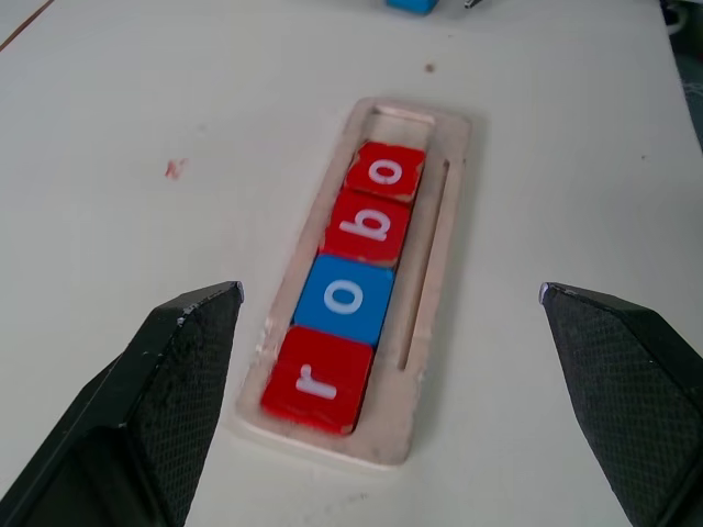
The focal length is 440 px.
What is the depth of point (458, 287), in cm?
17.5
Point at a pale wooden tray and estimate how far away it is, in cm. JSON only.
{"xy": [379, 441], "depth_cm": 13.9}
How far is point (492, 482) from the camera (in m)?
0.141
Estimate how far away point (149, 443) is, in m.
0.061
